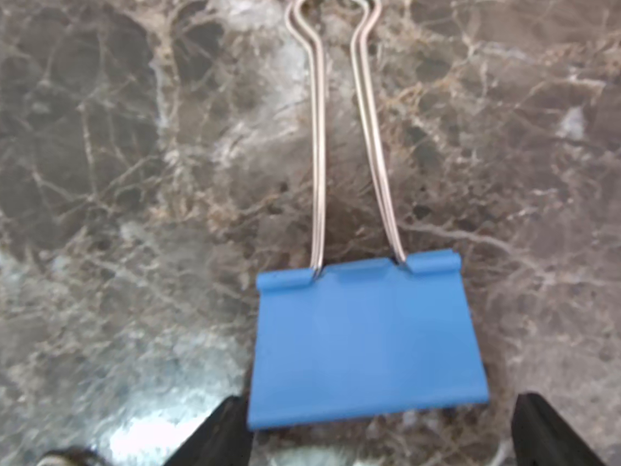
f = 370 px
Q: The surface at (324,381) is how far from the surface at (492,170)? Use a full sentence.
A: From the surface at (492,170) to the surface at (324,381) it is 63 mm.
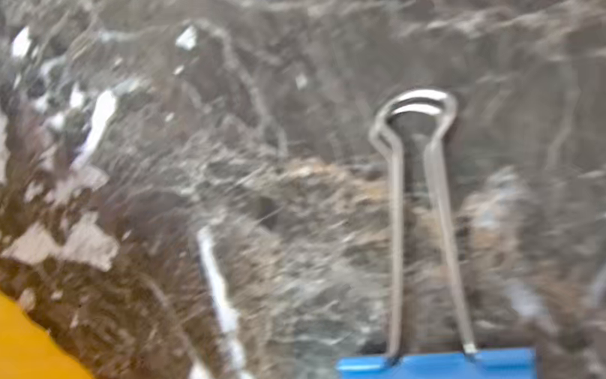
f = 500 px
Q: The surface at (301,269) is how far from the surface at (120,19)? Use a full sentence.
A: From the surface at (120,19) to the surface at (301,269) it is 103 mm.
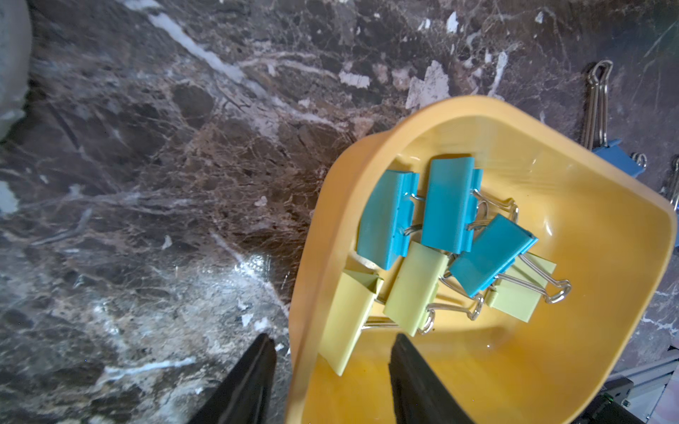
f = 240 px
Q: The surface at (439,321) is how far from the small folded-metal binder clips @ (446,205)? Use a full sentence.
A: From the small folded-metal binder clips @ (446,205) to the surface at (439,321) it is 106 mm.
